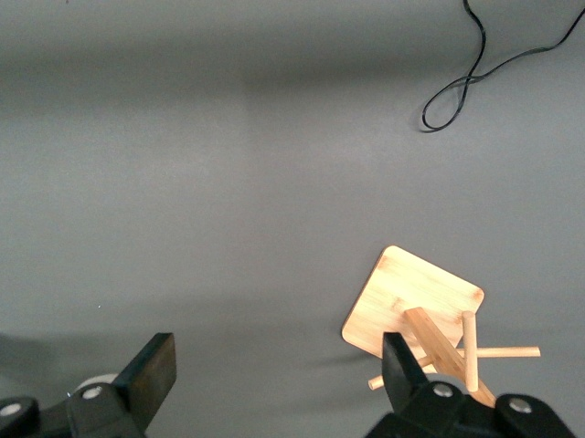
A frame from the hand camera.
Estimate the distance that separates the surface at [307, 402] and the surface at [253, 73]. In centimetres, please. ~51 centimetres
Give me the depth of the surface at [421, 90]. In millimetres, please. It's about 501 millimetres away.
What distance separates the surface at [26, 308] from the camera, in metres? It's roughly 0.57 metres from the lens.
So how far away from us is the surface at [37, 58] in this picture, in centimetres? Depth: 53 centimetres.
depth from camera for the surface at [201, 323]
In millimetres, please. It's 553 millimetres away.
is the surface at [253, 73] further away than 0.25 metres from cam yes
